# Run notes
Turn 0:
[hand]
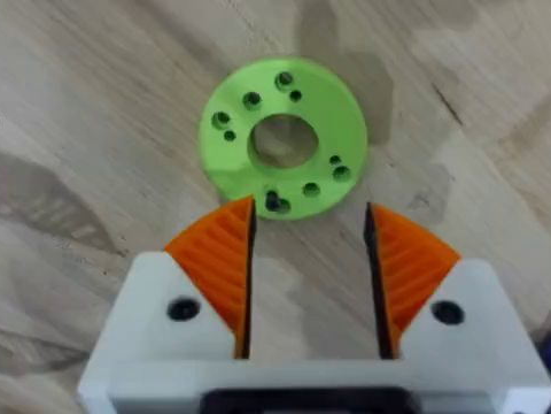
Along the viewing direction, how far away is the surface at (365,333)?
29.9 centimeters
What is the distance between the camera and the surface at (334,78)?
20.3 centimeters
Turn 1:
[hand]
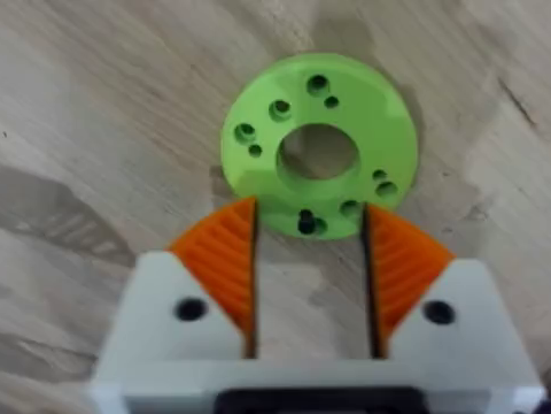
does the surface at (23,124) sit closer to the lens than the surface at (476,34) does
no
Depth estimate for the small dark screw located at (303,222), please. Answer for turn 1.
21.0 centimeters
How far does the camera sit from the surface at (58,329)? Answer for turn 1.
29.6 centimeters
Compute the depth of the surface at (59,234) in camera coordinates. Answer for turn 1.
25.1 centimeters
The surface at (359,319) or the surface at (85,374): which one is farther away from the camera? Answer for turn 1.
the surface at (85,374)
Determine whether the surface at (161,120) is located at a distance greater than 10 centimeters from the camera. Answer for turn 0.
yes
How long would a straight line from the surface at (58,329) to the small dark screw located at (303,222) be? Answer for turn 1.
19.7 centimeters
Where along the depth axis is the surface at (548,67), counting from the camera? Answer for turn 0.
20.9 centimeters
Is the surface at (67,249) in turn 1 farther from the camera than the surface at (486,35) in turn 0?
yes
